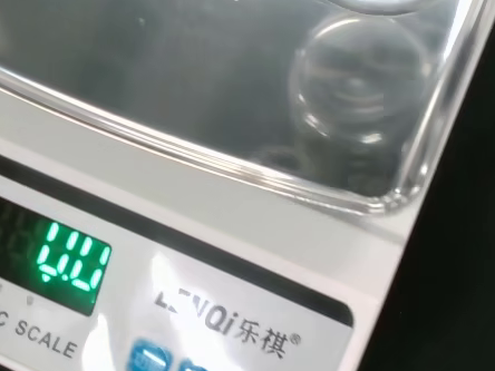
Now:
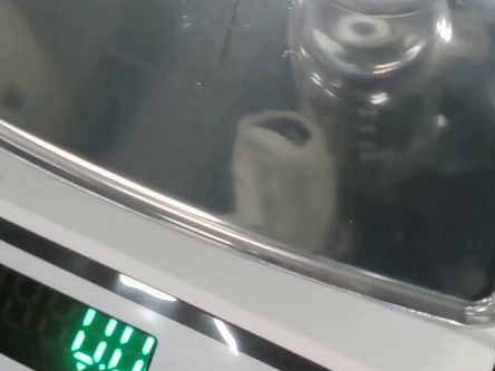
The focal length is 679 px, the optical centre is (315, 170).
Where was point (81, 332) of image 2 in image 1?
[46, 247]
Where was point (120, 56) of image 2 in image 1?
[78, 2]
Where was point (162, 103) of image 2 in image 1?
[114, 40]
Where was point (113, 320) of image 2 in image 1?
[74, 233]
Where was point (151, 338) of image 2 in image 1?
[107, 248]
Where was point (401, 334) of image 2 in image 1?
[321, 235]
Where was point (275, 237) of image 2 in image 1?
[210, 149]
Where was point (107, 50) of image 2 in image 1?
out of view
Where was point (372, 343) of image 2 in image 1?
[296, 243]
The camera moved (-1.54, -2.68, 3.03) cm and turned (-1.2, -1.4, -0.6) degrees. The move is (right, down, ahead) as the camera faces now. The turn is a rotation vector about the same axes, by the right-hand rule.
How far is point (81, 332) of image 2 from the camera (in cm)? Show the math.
In image 1: (46, 247)
Lens distortion: small
Corrected for the turn = (46, 247) rotated by (1.2, 1.4, 0.6) degrees = (65, 229)
Shift in y = 229 - 332 = -103 px
Pixels from centre = 229 - 170 = 59 px
Depth = (focal length * move down - pixels from centre * move ahead) / shift = (679 * (-2.68) - 59 * 3.03) / (-103) = (-1819.72 - 178.77) / (-103) = -1998.49 / (-103) = 19.4 cm
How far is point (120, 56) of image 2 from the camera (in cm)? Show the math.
In image 1: (78, 2)
Lens distortion: small
Corrected for the turn = (78, 2) rotated by (1.2, 1.4, 0.6) degrees = (97, -14)
Shift in y = -14 - 56 = -70 px
Pixels from centre = -14 - 170 = -184 px
Depth = (focal length * move down - pixels from centre * move ahead) / shift = (679 * (-2.68) - (-184) * 3.03) / (-70) = (-1819.72 - (-557.52)) / (-70) = -1262.2 / (-70) = 18.0 cm
